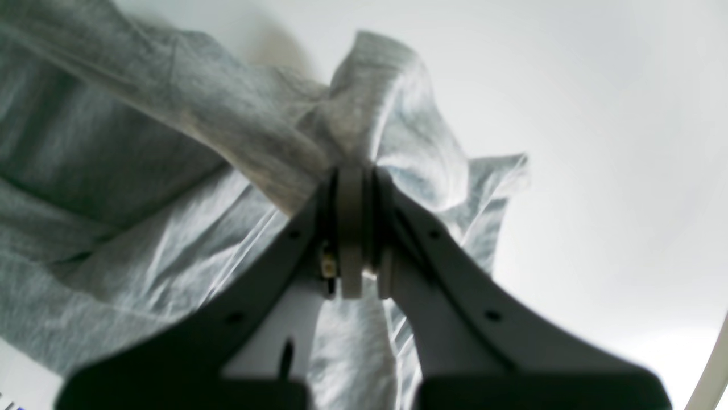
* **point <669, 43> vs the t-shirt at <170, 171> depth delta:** 11.2 centimetres
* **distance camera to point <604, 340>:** 28.6 centimetres
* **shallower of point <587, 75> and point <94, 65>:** point <94, 65>
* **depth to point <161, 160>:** 18.8 centimetres
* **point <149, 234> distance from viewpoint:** 17.8 centimetres
